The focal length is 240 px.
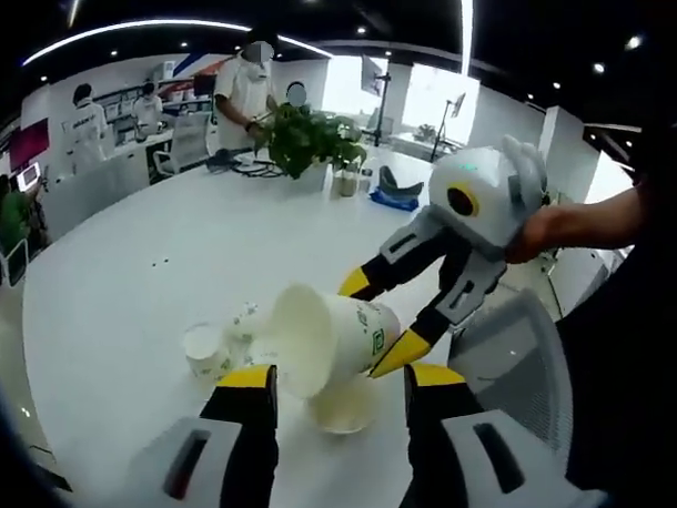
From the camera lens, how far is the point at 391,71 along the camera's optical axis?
4.216 meters

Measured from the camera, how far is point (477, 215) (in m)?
0.138

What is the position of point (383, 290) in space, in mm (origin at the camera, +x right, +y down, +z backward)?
(42, 33, -213)

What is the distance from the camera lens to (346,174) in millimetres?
829

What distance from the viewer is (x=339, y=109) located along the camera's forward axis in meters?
5.021

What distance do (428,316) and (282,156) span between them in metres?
0.752

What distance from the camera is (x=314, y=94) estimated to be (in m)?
5.008

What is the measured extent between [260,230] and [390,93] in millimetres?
5524

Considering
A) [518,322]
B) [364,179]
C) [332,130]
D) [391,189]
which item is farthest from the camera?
[364,179]

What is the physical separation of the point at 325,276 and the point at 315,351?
350 millimetres

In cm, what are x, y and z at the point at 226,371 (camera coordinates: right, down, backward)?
(-13.5, 14.1, -23.6)

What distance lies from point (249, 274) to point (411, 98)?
559.9 centimetres

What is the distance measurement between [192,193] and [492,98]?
582.6 centimetres

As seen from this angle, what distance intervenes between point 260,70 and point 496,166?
1.832 metres

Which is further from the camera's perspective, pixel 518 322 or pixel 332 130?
pixel 332 130

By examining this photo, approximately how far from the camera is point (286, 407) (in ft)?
0.839

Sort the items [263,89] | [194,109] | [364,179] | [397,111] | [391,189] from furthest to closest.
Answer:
[397,111] → [194,109] → [263,89] → [364,179] → [391,189]

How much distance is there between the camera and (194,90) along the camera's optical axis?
2.458m

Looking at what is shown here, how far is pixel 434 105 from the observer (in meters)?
4.172

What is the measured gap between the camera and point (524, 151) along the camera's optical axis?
0.110 meters

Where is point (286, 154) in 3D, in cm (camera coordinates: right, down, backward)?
(-17.3, -33.5, -73.1)

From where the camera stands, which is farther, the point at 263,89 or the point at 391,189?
the point at 263,89

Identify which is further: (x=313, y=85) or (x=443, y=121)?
(x=313, y=85)
